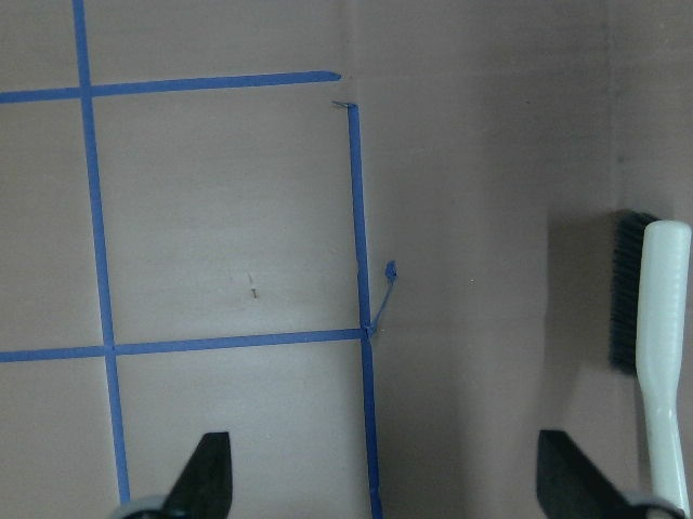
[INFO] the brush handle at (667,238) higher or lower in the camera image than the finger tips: higher
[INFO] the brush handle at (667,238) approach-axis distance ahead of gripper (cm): 26.2
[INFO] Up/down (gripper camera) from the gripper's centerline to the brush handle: up
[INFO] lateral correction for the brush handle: right
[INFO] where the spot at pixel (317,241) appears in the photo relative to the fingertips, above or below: above
